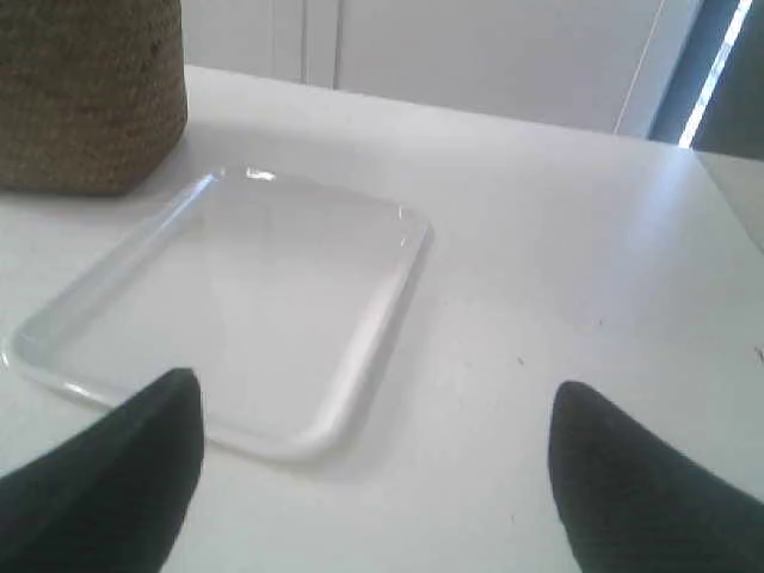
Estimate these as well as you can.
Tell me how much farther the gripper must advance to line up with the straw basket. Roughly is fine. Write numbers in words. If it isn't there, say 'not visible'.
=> thirty-three centimetres
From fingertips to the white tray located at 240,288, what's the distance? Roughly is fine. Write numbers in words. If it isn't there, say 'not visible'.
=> twenty-nine centimetres
